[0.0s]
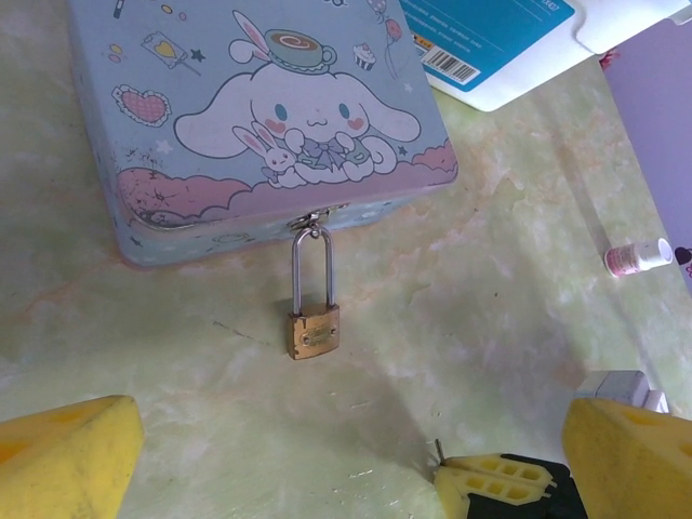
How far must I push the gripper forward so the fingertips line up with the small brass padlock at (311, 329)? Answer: Approximately 11.4 centimetres.
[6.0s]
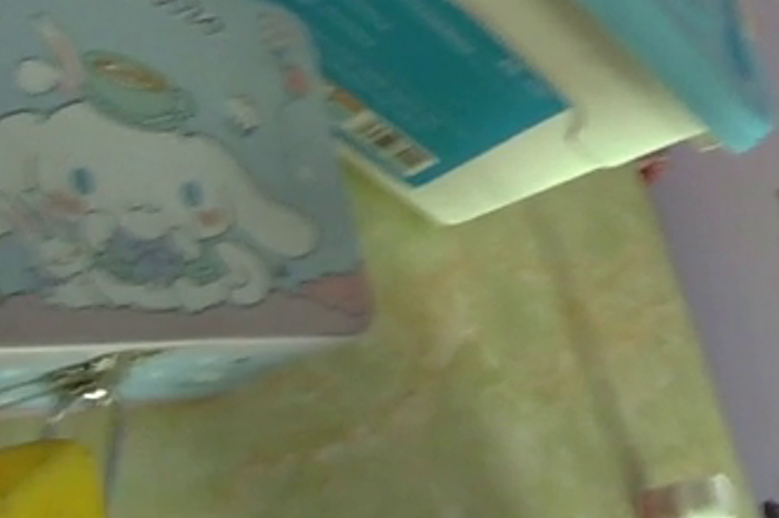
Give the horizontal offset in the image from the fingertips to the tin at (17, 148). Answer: Left 13.0 centimetres.
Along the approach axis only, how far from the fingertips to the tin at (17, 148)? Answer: Approximately 13.4 centimetres.
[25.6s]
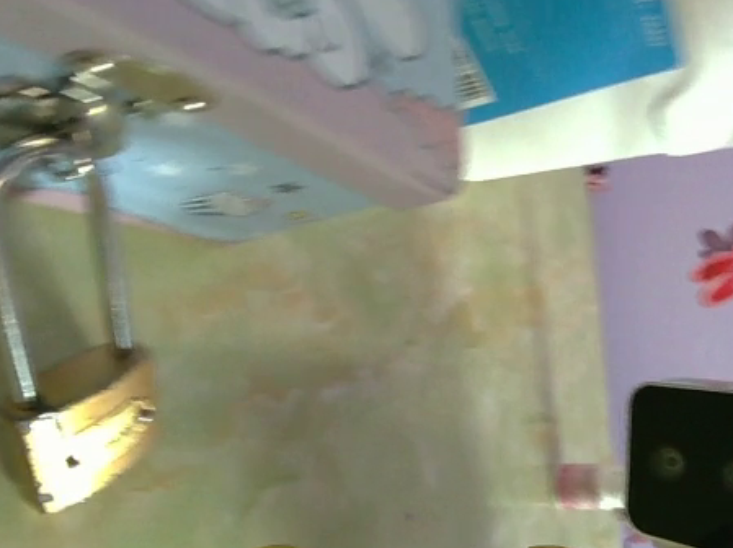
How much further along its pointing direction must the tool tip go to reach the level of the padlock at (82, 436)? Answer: Approximately 2.9 centimetres.
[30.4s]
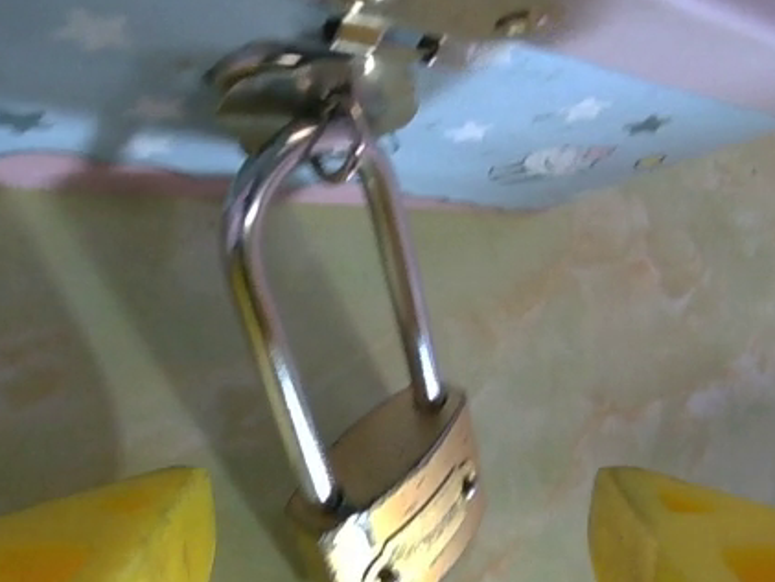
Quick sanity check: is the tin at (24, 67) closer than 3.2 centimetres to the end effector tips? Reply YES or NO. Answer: NO.
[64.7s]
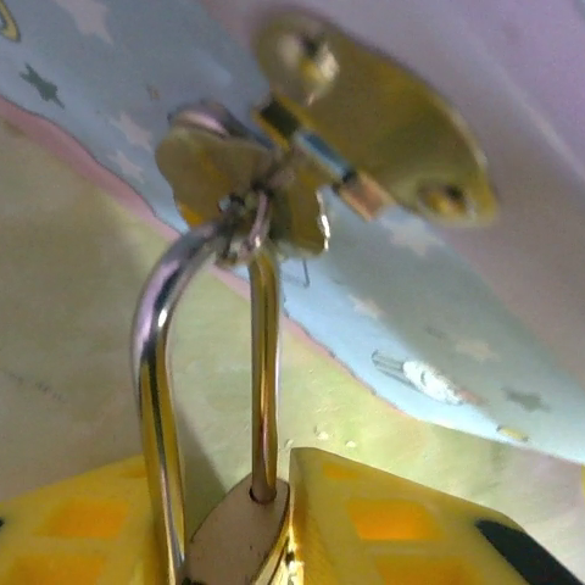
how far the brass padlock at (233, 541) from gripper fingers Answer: Approximately 2.2 centimetres.
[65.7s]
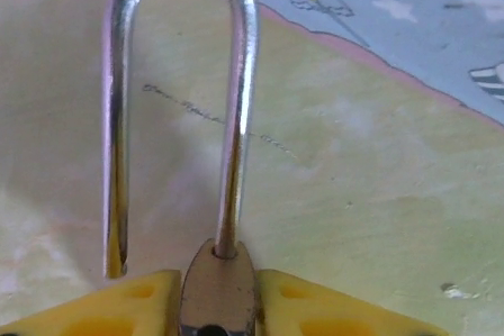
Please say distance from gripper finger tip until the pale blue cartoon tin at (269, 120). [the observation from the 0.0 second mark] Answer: Approximately 13.3 centimetres.
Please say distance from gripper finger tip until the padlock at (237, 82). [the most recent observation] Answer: Approximately 4.3 centimetres.
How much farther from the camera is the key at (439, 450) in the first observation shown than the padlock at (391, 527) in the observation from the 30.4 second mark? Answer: 18.0 centimetres.
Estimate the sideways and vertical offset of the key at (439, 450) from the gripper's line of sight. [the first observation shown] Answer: Right 5.7 centimetres / down 17.0 centimetres.
